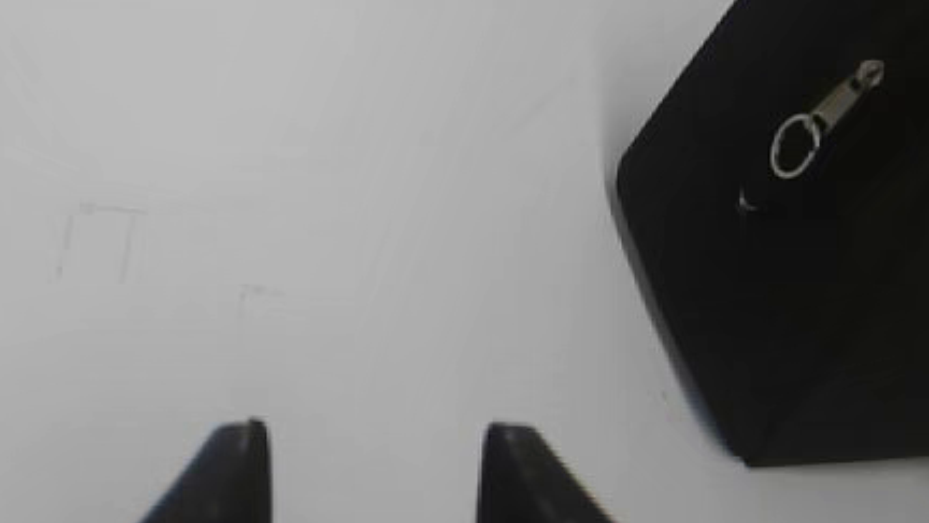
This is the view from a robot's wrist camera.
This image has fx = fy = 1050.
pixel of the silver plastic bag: Not visible.
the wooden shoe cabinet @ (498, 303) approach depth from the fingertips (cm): No wooden shoe cabinet in view.
bag (x, y): (848, 315)
